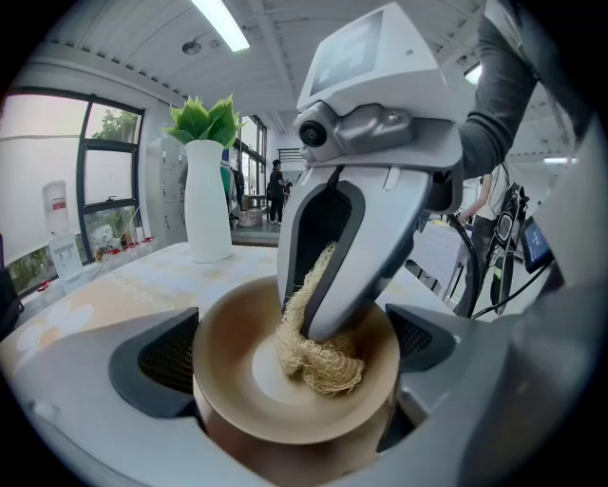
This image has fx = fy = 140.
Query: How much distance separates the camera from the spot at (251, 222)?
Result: It's 316.6 centimeters away.
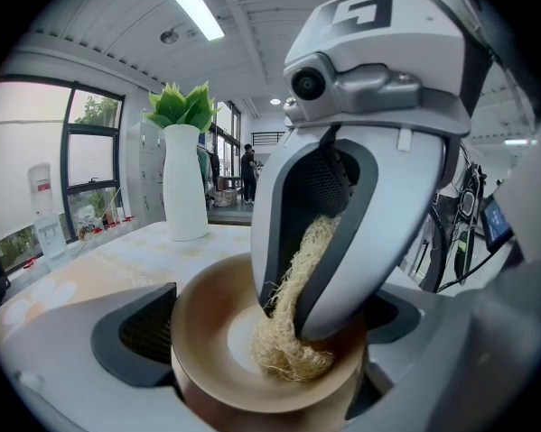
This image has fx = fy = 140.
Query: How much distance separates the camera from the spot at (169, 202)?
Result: It's 23.8 centimeters away.
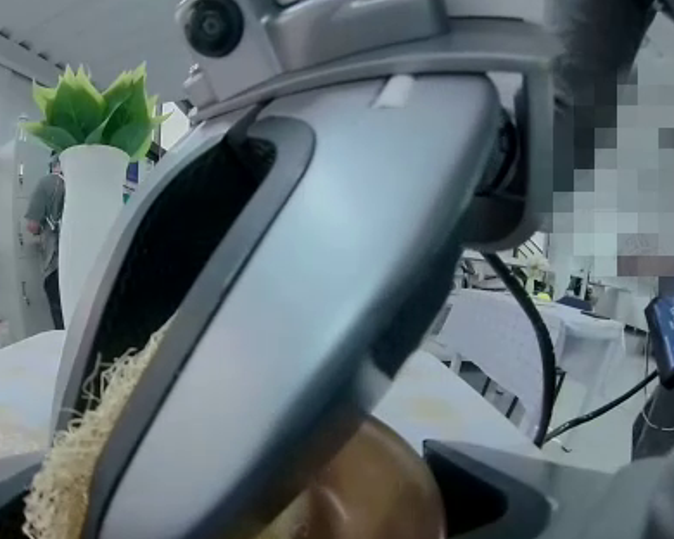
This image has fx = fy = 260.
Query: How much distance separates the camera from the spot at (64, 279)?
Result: It's 17.4 centimeters away.
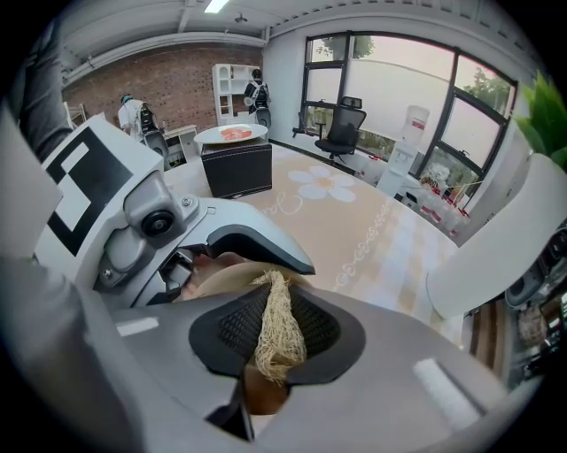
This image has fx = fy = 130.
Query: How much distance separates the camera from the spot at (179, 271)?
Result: It's 11.4 centimeters away.
